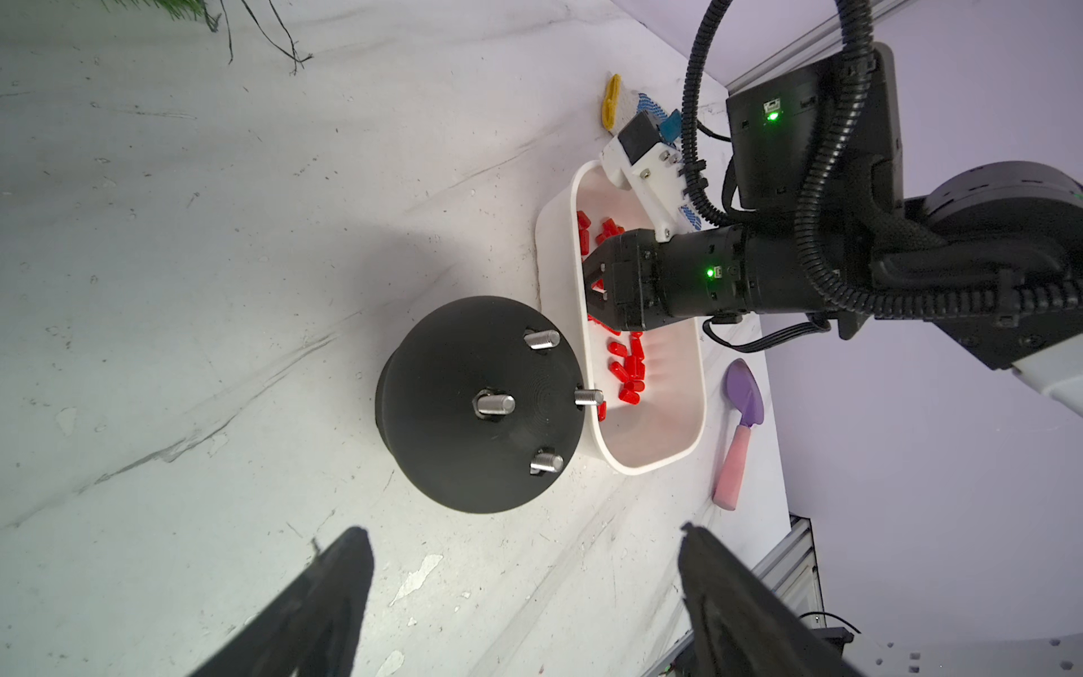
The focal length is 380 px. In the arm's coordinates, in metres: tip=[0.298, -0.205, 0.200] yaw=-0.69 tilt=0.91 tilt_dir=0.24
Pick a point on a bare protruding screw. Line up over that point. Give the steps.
Bare protruding screw: pixel (539, 339)
Spot straight below the gripper: (354, 474)
Offset right in the image ≈ 0.055 m
Offset up in the image ≈ 0.067 m
Image right, in the arm's axes = (cos(yaw), sin(yaw)) = (cos(-0.69), sin(-0.69)) = (0.771, -0.637)
Image up, in the arm's axes = (-sin(yaw), cos(yaw)) = (0.637, 0.771)
Move = offset right × image right + offset up × image up = 0.055 × (0.771, -0.637) + 0.067 × (0.637, 0.771) = (0.085, 0.017) m
Goal = tip + move = (0.298, -0.205) + (0.085, 0.017) = (0.383, -0.188) m
Length of the move = √(0.085² + 0.017²) = 0.087 m
Lined up before moving (within 0.02 m)? 0.087 ≥ 0.02, so no
